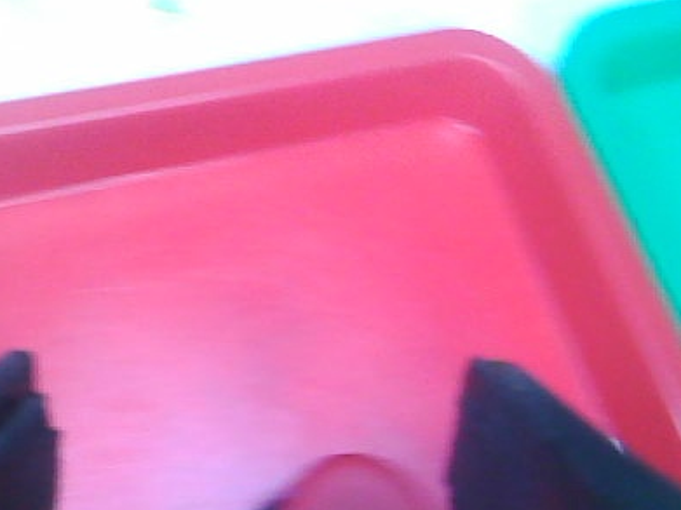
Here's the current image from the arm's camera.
1. Give the depth of pixel (279, 446) relative to the camera. Give it in centimetres. No need to be exact.
about 28 centimeters
2. Give the depth of pixel (209, 84) relative to the camera. Give it in centimetres. No need to be exact.
about 30 centimeters
3. Give the depth of pixel (201, 145) relative to the camera. Give it in centimetres. No need to be exact.
about 31 centimeters
4. Give the depth of pixel (103, 399) relative to the camera. Give it in centimetres. No need to be exact.
about 28 centimeters
5. Give the depth of pixel (4, 114) relative to the camera. Give it in centimetres. No need to be exact.
about 28 centimeters
